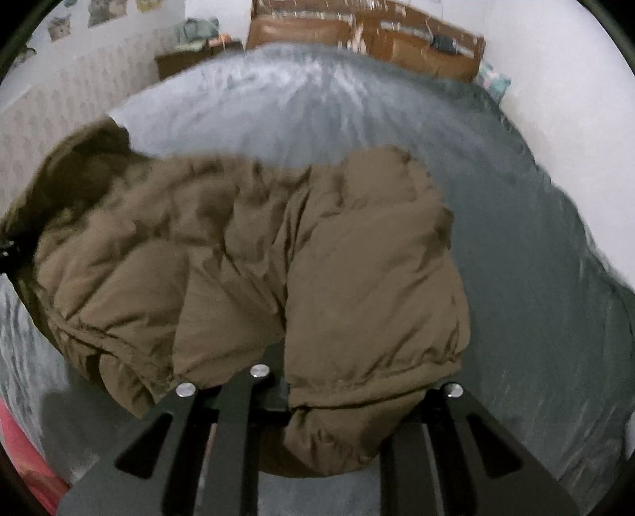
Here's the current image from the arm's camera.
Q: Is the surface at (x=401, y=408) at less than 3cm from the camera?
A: No.
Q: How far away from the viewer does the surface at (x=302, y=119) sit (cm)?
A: Its depth is about 52.9cm.
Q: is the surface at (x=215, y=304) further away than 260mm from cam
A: No.
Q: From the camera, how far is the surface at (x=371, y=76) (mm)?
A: That's 945mm.
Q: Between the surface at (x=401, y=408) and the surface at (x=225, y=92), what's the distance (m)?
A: Just about 0.920m.
